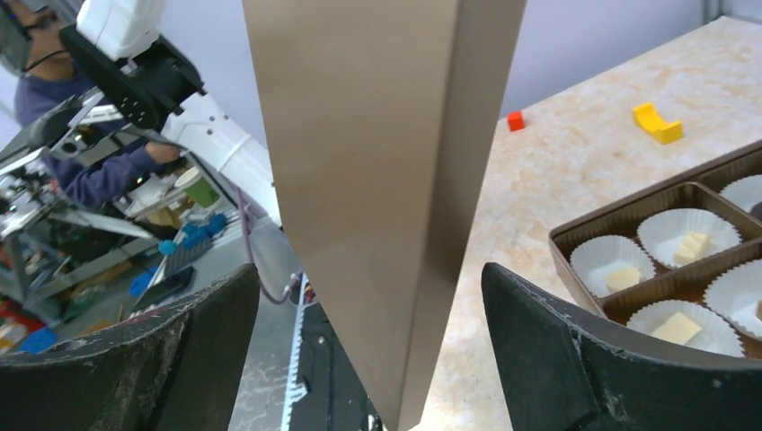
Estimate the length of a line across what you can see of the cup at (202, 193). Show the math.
Physical size ≈ 11.6 cm
Edge pixels: (182, 173), (213, 204)
Size in the image = √((213 - 182)² + (204 - 173)²) = 44 px
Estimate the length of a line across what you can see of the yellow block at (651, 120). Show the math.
Physical size ≈ 7.6 cm
Edge pixels: (634, 109), (679, 138)
Size in the image = √((679 - 634)² + (138 - 109)²) = 54 px
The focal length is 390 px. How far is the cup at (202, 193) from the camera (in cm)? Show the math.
Distance from the camera = focal length · physical size / size in the image = 390 · 11.6 / 44 = 102.8 cm
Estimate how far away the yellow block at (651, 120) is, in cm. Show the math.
Distance from the camera = focal length · physical size / size in the image = 390 · 7.6 / 54 = 54.9 cm
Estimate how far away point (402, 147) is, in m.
0.11
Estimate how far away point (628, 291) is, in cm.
35.0
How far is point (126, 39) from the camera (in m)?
0.41
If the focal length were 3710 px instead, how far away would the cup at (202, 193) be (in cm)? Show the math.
Distance from the camera = focal length · physical size / size in the image = 3710 · 11.6 / 44 = 978.1 cm
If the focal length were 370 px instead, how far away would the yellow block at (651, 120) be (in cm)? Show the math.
Distance from the camera = focal length · physical size / size in the image = 370 · 7.6 / 54 = 52.1 cm
